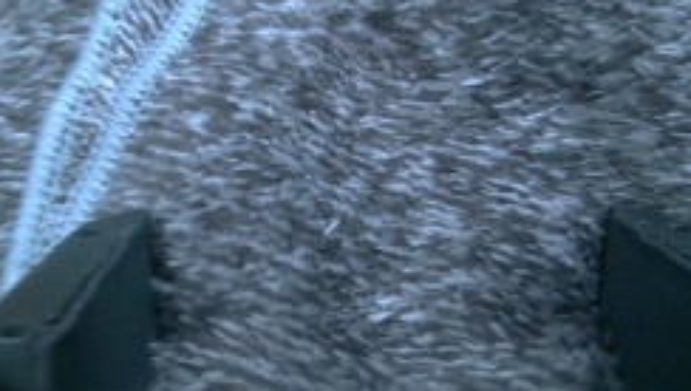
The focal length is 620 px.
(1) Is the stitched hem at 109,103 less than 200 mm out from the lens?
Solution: Yes.
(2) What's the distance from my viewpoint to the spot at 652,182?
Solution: The depth of the spot at 652,182 is 10.2 cm.
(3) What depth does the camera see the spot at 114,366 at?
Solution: The spot at 114,366 is at a depth of 7.5 cm.
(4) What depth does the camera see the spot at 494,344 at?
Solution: The spot at 494,344 is at a depth of 9.2 cm.
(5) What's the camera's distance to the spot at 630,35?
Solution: The estimated depth of the spot at 630,35 from the camera is 11.4 cm.
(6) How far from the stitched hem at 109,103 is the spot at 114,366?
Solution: The distance separating the spot at 114,366 and the stitched hem at 109,103 is roughly 4.7 cm.
